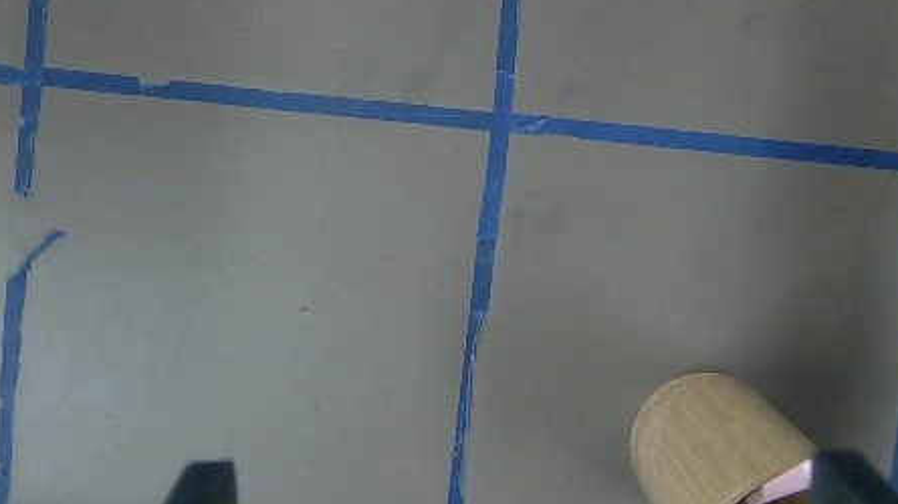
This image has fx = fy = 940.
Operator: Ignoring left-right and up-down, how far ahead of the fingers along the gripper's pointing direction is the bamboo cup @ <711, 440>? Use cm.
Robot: about 25.6 cm
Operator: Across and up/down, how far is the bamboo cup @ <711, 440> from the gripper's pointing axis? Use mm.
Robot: 107 mm to the right, 109 mm down
